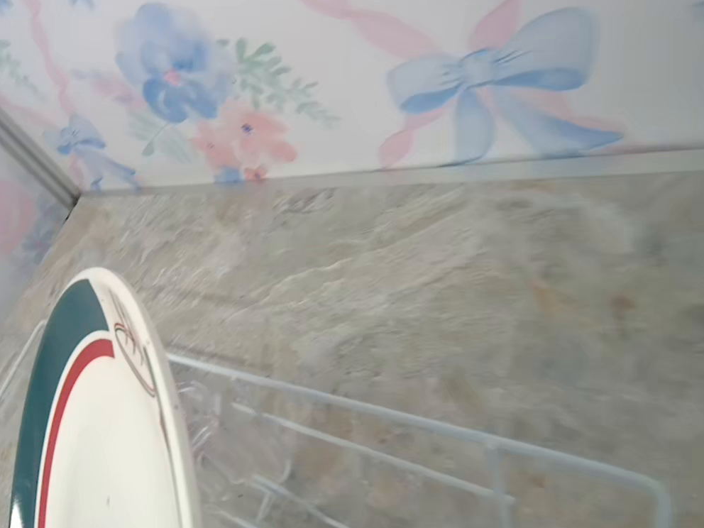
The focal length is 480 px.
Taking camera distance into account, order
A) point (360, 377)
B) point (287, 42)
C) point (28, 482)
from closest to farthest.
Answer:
point (28, 482) → point (360, 377) → point (287, 42)

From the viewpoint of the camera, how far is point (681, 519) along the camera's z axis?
29.9 centimetres

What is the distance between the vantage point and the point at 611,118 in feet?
1.461

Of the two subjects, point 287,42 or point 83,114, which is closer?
point 287,42

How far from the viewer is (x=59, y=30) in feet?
1.643

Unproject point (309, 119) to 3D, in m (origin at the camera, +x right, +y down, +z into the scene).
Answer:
(-0.051, -0.140, 0.519)

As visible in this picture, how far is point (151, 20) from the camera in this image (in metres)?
0.466

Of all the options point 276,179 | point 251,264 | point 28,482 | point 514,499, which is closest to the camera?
point 28,482

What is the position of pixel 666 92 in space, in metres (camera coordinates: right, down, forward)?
(0.201, -0.107, 0.422)

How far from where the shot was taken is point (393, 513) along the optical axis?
331mm

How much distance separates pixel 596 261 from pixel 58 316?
35.7cm

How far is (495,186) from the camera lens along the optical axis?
462 mm

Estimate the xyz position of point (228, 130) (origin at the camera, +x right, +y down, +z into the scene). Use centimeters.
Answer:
(-14.8, -14.8, 55.9)

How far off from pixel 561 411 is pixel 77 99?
24.59 inches

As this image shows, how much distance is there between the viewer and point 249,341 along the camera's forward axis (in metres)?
0.449

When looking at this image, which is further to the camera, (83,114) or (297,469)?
(83,114)

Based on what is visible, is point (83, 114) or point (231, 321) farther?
point (83, 114)

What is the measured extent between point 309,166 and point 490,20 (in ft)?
0.740

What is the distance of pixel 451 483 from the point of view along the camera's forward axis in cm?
32.9

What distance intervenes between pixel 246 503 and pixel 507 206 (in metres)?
0.306

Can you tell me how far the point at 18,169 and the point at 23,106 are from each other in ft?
0.416

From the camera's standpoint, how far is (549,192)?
0.440m

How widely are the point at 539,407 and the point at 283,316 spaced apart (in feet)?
0.692
